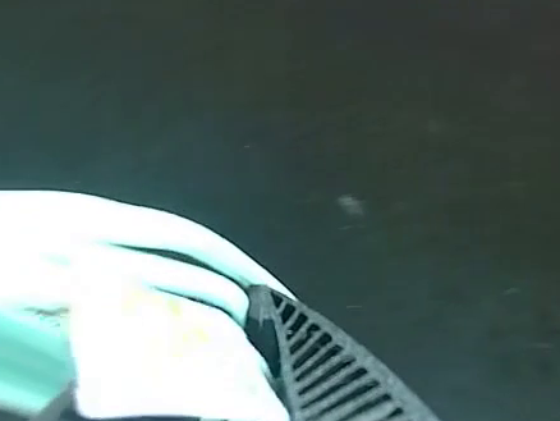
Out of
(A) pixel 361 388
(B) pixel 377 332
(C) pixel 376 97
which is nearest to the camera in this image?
(A) pixel 361 388

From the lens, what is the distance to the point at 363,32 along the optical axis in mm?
319

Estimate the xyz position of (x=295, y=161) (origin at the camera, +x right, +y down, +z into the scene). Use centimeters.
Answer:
(0.7, -2.2, 26.6)

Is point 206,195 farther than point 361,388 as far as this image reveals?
Yes

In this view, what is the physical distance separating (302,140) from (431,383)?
12.8 centimetres

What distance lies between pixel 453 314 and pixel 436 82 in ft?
0.41

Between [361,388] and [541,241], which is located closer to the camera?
[361,388]

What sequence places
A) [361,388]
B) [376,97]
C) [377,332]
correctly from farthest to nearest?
[376,97], [377,332], [361,388]

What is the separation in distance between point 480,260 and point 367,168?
0.06 metres

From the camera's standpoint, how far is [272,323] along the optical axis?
12.1 cm

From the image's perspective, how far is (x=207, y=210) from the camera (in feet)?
0.85

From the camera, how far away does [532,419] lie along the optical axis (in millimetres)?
182

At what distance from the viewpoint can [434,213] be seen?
0.23m

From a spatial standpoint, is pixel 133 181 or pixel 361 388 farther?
pixel 133 181

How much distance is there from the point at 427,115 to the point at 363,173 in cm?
4.5

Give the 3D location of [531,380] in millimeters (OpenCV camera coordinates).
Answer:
(80, 54, 189)

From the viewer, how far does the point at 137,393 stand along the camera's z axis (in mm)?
85

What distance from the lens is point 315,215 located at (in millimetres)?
245

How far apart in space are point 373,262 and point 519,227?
5.7 centimetres

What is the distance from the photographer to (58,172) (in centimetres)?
29.7

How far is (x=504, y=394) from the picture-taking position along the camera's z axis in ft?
0.62

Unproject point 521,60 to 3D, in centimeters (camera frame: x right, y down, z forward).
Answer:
(11.6, -7.2, 28.4)

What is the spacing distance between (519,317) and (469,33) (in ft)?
0.53
